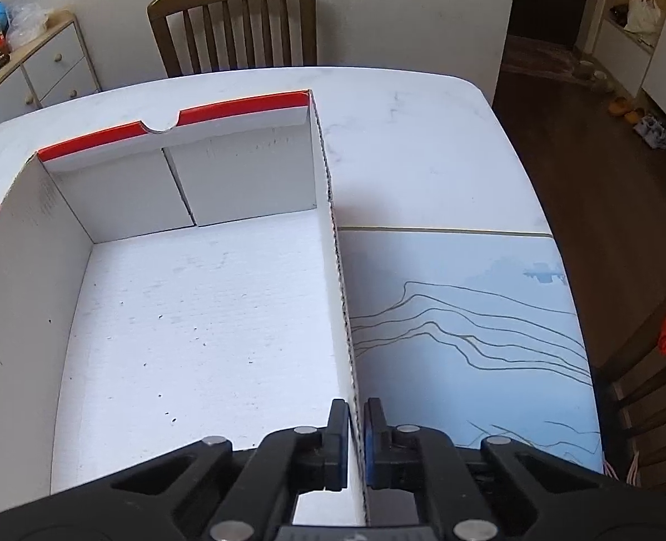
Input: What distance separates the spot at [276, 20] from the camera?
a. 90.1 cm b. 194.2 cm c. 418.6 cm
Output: a
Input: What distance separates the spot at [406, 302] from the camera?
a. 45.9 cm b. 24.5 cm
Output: b
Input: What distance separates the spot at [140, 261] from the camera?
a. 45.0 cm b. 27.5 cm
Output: b
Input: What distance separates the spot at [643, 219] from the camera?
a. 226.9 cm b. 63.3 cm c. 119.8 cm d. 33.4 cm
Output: c
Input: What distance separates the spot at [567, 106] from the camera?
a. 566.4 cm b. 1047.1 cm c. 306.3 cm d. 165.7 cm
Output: d
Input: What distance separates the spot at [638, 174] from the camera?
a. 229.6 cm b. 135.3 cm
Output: b
